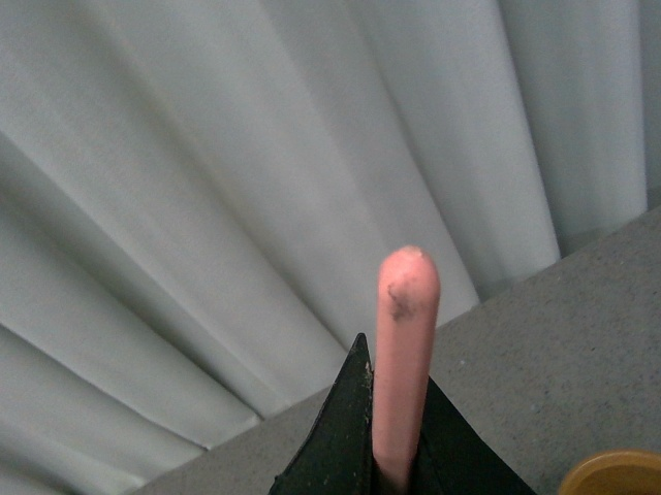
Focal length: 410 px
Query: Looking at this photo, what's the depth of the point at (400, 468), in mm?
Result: 69 millimetres.
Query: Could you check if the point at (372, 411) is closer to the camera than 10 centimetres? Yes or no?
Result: Yes.
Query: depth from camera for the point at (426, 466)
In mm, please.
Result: 63 millimetres.
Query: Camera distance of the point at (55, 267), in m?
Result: 0.350 metres.
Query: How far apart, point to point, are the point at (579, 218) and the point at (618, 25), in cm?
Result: 22.5 centimetres.
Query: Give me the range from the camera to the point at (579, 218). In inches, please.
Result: 19.8 inches.
